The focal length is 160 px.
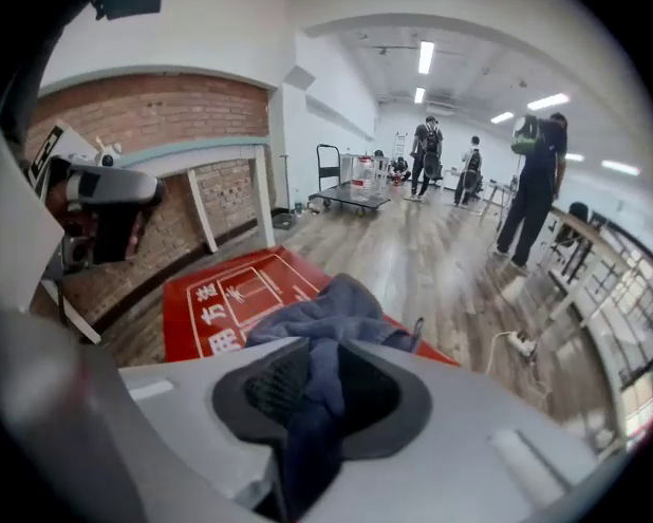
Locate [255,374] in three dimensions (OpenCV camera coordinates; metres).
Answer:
(-0.033, 0.053, 0.062)

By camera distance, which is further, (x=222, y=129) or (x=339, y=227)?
(x=339, y=227)

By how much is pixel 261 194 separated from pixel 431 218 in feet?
7.598

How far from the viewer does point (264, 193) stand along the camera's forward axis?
666 millimetres

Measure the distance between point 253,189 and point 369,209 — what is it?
71.07 inches

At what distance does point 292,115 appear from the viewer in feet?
4.385

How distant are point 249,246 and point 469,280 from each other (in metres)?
1.789

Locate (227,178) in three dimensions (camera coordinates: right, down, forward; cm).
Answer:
(-85.7, -72.5, 115.9)

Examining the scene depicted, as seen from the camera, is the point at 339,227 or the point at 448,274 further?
the point at 339,227

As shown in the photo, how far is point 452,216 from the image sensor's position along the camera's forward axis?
2249 millimetres

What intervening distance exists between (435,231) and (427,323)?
1383 mm

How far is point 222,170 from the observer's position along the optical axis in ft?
3.581

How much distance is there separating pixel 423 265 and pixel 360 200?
3.723 ft

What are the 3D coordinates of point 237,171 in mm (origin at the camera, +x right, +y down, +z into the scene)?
(-810, -816, 1222)

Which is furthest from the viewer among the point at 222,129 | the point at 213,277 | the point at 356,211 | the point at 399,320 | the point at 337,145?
the point at 337,145

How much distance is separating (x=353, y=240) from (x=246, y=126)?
1.459 metres

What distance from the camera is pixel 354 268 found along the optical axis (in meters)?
1.070

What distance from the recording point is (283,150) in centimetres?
144.6

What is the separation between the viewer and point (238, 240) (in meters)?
1.374

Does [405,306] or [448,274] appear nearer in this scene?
[405,306]

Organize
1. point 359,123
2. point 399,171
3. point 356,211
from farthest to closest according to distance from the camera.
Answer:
point 399,171
point 359,123
point 356,211

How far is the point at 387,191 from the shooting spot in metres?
3.318

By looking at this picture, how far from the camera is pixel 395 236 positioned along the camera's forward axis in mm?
1501
